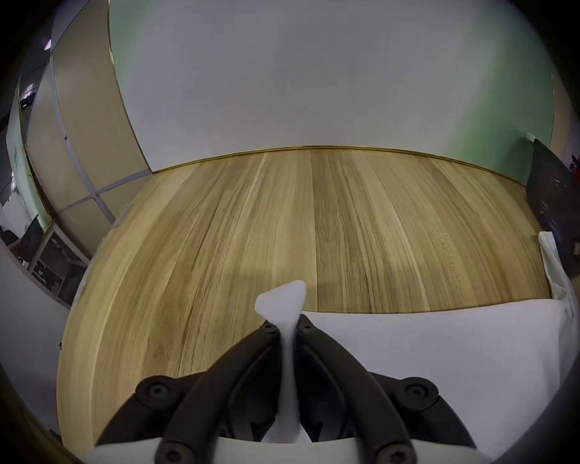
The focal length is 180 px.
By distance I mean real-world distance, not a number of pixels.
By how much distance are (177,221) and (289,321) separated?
0.21 metres

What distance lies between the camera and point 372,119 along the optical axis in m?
0.26

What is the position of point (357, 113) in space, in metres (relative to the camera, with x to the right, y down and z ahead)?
(0.117, -0.207, 0.261)

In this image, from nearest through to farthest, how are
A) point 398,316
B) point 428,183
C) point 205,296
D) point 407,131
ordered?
point 398,316
point 205,296
point 428,183
point 407,131

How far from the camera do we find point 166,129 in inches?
11.31

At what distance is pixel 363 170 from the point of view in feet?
0.84

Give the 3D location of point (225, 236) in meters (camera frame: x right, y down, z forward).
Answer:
(-0.071, 0.005, 0.192)

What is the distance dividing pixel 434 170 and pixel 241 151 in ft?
1.20

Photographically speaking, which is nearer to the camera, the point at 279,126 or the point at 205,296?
the point at 205,296

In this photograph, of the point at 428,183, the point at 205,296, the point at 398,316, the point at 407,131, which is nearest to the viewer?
the point at 398,316

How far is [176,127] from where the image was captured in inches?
11.27

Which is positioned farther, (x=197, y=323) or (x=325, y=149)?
(x=325, y=149)

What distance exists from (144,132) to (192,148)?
13.8 centimetres

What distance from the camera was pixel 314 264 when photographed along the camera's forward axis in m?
0.16

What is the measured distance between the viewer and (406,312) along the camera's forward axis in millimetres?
118

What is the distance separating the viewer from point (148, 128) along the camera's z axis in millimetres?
278

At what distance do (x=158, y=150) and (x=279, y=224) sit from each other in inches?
14.36

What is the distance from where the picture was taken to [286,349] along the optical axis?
0.282 feet

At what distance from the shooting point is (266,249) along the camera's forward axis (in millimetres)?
175

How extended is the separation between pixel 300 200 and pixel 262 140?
175 millimetres

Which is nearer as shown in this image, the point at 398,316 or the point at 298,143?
the point at 398,316

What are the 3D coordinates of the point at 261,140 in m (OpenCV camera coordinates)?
(-0.052, -0.172, 0.313)
